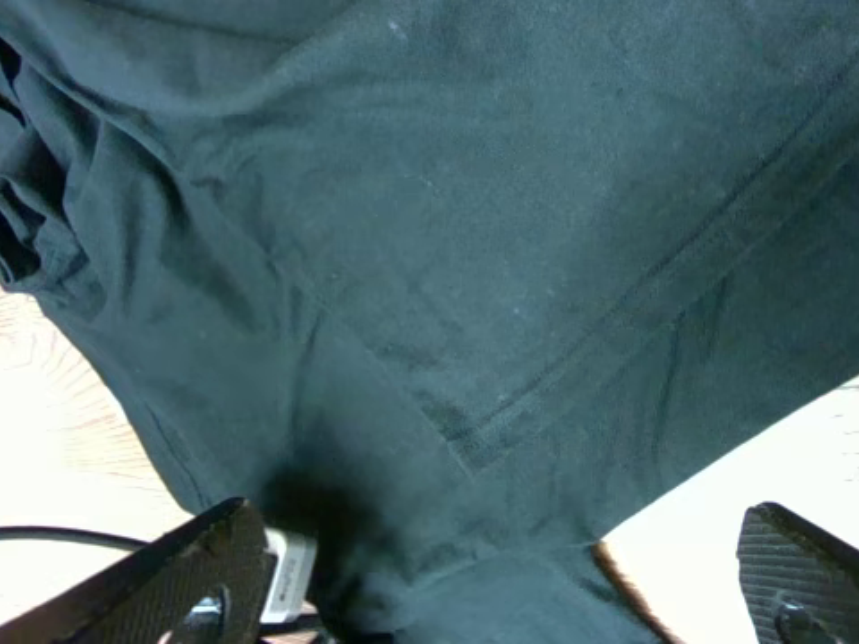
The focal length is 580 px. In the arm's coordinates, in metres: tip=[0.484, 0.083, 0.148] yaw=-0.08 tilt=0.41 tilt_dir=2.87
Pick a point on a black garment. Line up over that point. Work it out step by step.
Black garment: at (455, 251)
Spot straight below the gripper: (654, 285)
Gap right in the image ≈ -0.089 m
Gap up in the image ≈ 0.005 m
Image right, in the arm's axes = (cos(yaw), sin(yaw)) = (cos(-0.08), sin(-0.08)) = (0.997, -0.080)
Image up, in the arm's axes = (-sin(yaw), cos(yaw)) = (0.080, 0.997)
Move = gap right * image right + gap up * image up = -0.089 * (0.997, -0.080) + 0.005 * (0.080, 0.997) = (-0.088, 0.012) m
New position = tip + move = (0.484, 0.083) + (-0.088, 0.012) = (0.396, 0.095) m
Distance to move = sqrt((-0.088)^2 + 0.012^2) = 0.089 m
Lined up before moving (within 0.02 m)? 0.089 >= 0.02, so no
